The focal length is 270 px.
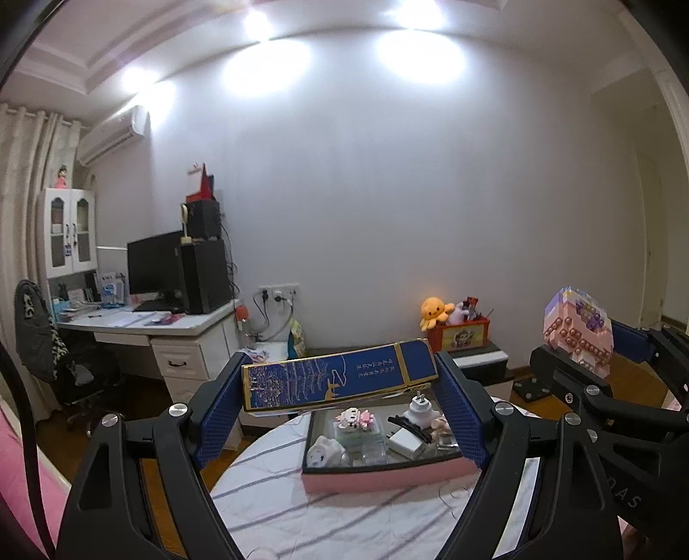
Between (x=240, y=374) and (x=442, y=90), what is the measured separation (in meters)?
1.82

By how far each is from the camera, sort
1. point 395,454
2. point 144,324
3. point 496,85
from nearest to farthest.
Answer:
point 395,454 → point 144,324 → point 496,85

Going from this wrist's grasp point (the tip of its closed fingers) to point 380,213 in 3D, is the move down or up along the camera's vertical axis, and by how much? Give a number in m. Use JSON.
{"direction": "up", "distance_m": 0.414}

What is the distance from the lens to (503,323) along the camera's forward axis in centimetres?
144.8

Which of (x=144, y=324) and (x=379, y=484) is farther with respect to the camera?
(x=144, y=324)

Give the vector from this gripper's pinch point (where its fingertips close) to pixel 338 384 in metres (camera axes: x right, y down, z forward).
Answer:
(0.000, 0.002, -0.037)

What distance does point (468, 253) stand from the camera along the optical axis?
1.39m

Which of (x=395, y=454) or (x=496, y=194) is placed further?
(x=496, y=194)

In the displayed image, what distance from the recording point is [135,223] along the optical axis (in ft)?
4.79

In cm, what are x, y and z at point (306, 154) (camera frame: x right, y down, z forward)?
(-17.9, -72.1, 134.5)

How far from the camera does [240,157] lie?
1.36 meters

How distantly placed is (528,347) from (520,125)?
1.54 meters

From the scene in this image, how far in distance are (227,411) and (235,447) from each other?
140.0cm

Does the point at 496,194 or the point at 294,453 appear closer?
the point at 294,453

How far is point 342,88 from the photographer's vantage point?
1.27m

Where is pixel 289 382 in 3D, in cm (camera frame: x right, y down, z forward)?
(-1.9, 3.7, 9.4)

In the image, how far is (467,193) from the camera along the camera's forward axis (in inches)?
52.58

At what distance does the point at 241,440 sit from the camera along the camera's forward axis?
1186 mm

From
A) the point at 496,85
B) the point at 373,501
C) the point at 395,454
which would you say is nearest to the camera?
the point at 373,501

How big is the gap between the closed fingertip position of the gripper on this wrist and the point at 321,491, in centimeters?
27.8

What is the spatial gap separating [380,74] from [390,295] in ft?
4.47

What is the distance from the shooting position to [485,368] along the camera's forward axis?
3.669 feet

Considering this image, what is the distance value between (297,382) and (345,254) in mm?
1341

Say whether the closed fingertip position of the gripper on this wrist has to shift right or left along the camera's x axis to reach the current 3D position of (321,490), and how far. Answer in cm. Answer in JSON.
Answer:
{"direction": "left", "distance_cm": 2.2}

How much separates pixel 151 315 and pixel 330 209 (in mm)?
1155

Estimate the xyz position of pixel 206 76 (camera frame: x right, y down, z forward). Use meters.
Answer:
(-0.931, -1.464, 1.270)

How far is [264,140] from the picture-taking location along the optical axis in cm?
134.1
